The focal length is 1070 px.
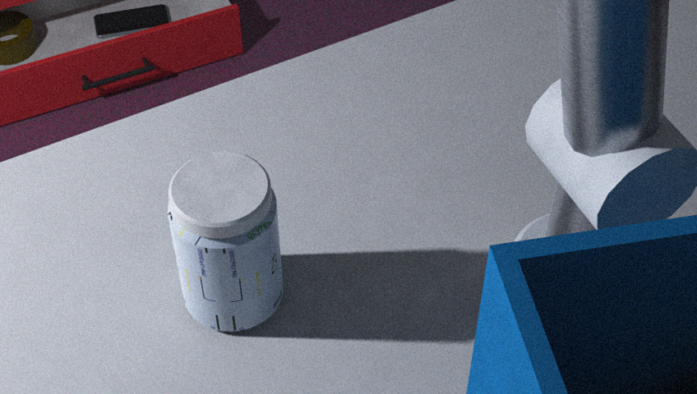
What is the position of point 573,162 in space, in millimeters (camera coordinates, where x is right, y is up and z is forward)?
(137, 21, 653)

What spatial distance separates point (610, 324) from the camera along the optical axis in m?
0.585

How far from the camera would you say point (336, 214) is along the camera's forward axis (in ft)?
2.740

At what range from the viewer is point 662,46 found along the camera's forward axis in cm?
57.9

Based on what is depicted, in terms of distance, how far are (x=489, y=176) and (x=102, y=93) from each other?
51.66 inches

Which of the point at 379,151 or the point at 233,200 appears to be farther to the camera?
the point at 379,151

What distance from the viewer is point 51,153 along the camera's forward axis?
87.9 centimetres

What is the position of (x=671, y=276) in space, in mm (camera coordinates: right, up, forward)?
(169, -41, 560)

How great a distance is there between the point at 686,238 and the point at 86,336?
0.426 meters

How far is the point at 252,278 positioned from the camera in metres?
0.718

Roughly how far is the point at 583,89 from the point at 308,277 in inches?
11.05

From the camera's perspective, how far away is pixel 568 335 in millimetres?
585

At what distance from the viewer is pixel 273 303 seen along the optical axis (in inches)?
29.85

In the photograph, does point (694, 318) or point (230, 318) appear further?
point (230, 318)

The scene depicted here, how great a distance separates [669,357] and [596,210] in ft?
0.313

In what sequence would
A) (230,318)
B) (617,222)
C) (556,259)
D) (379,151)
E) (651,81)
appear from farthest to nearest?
1. (379,151)
2. (230,318)
3. (617,222)
4. (651,81)
5. (556,259)

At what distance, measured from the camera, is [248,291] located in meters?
0.726
